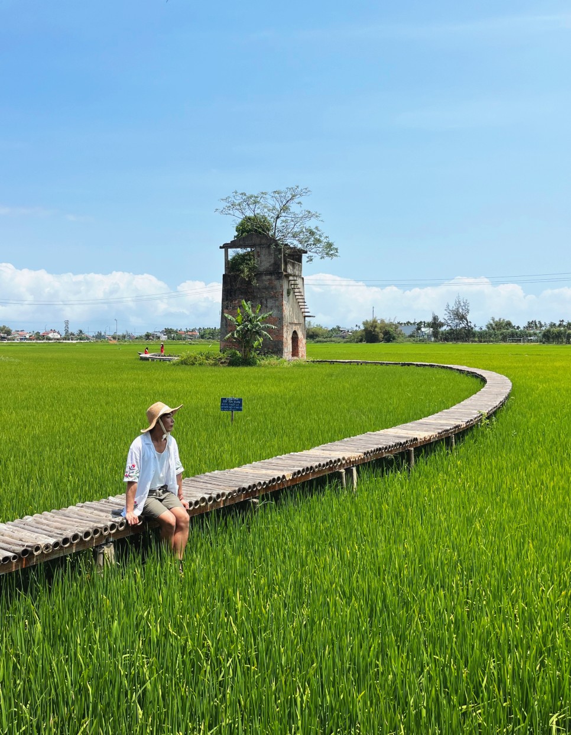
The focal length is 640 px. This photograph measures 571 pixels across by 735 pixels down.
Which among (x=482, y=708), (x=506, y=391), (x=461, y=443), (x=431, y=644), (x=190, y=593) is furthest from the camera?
(x=506, y=391)

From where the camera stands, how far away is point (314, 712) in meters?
2.21

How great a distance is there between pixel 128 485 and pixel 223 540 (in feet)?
2.58

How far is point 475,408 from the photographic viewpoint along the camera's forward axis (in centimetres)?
998

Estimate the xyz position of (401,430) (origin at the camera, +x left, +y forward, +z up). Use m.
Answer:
(-1.39, 7.65, -0.75)

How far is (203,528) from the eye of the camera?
462cm

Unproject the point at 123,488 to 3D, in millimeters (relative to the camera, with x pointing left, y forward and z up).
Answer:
(1411, 5574, -1049)

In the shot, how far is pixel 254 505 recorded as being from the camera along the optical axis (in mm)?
5105

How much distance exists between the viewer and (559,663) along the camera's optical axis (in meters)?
2.54

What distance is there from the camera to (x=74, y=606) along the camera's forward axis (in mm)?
3152

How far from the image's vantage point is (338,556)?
379 cm

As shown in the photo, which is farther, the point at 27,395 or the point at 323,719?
the point at 27,395

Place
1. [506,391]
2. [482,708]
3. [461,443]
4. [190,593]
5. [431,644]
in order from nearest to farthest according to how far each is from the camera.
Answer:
[482,708] → [431,644] → [190,593] → [461,443] → [506,391]

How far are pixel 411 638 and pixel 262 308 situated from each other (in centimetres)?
2703

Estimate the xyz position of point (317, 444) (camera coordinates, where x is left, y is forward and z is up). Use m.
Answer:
(-0.39, 7.68, -0.92)

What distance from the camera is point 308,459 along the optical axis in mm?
5781

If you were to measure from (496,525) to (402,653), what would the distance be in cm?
204

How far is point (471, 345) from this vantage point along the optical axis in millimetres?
76625

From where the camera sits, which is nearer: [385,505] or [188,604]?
[188,604]

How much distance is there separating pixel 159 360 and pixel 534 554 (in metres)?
31.0

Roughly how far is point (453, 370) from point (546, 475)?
19005 millimetres

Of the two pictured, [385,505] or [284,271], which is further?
[284,271]

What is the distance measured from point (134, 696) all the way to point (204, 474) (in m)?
2.98
